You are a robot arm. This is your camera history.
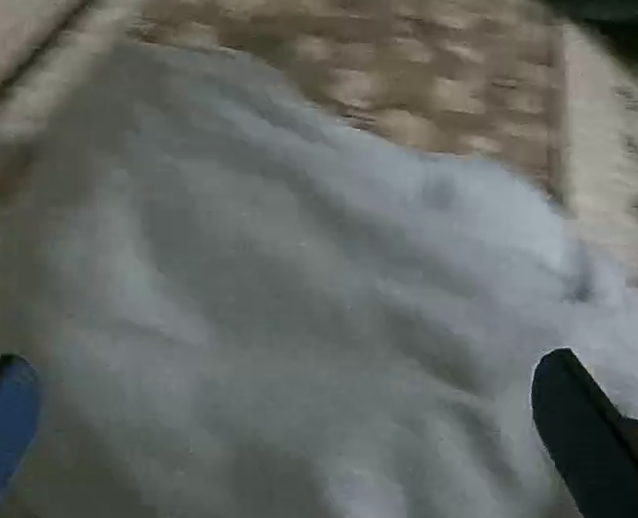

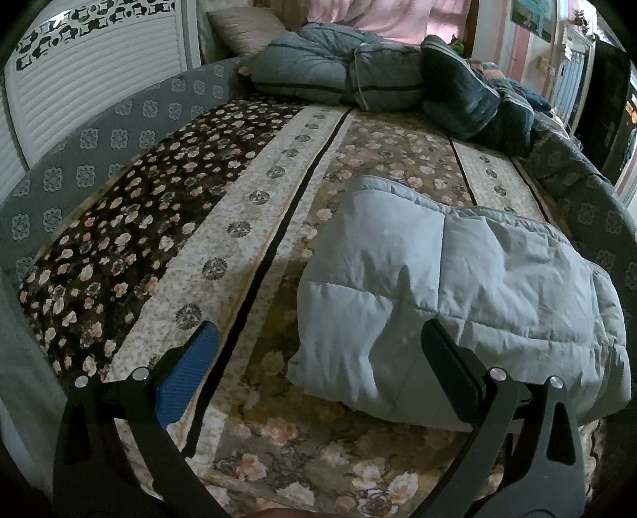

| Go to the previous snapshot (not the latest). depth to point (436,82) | 0.49 m |
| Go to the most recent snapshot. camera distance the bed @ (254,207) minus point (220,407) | 0.23 m |
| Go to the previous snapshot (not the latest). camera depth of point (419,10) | 0.54 m |
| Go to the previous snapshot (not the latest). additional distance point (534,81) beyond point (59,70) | 0.23 m |
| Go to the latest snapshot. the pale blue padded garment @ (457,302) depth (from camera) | 0.17 m |
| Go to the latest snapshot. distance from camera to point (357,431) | 0.22 m |
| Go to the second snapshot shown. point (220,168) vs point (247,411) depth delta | 0.33 m |
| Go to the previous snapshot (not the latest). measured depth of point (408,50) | 0.49 m |
